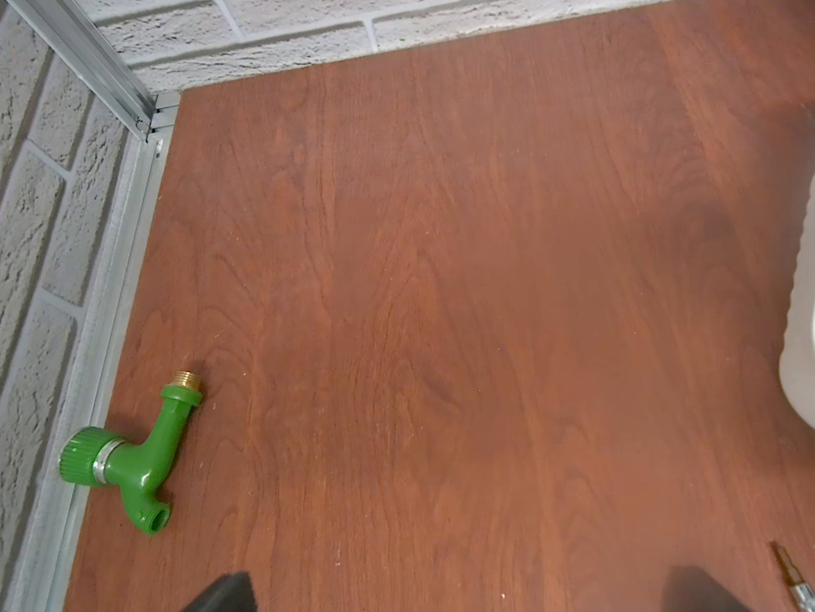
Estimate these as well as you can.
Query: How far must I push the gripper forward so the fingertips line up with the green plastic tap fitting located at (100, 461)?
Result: 17.6 cm.
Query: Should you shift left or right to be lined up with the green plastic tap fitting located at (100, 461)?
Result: Left.
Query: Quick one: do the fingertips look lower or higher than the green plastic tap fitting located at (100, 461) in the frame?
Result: Lower.
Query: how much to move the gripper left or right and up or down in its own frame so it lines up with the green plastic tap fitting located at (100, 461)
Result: Left by 25.7 cm, down by 12.8 cm.
